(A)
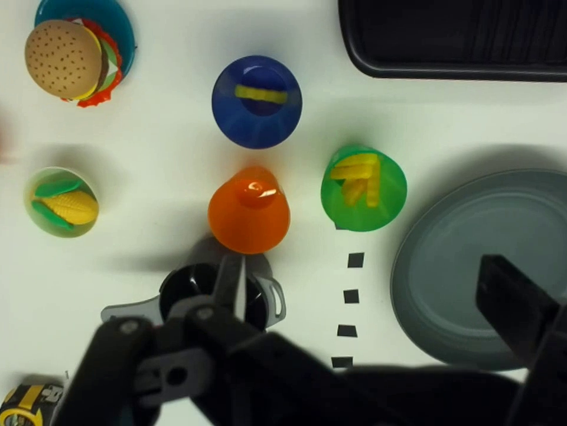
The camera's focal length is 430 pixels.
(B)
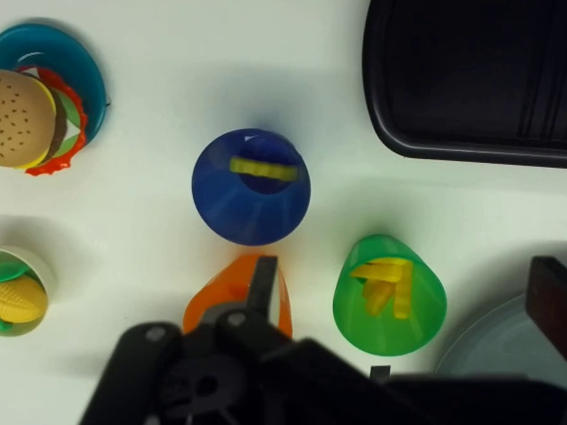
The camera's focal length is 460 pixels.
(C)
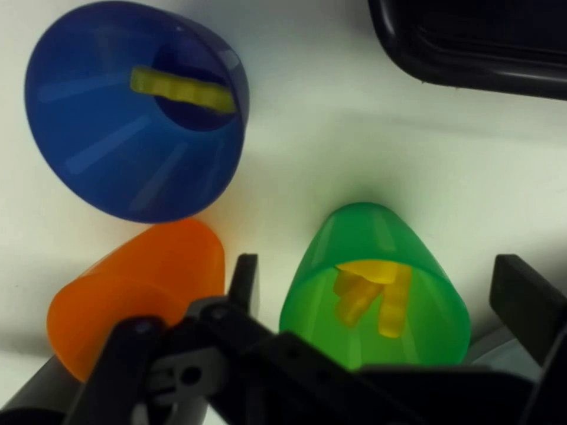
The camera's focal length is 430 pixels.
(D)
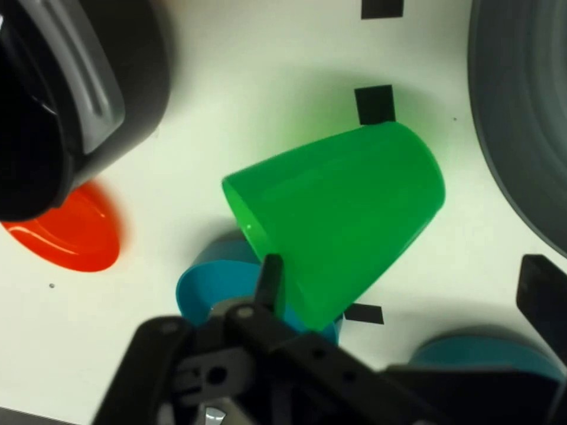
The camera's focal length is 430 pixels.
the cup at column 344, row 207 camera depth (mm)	161
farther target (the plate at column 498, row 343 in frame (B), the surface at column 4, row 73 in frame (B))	plate at column 498, row 343 in frame (B)
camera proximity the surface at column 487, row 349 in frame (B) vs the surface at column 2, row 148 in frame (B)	surface at column 2, row 148 in frame (B)
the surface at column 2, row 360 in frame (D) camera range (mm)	512
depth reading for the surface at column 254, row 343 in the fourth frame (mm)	102
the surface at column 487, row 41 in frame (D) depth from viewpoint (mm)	157
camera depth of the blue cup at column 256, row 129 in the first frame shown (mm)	424
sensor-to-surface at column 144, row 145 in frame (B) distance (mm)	377
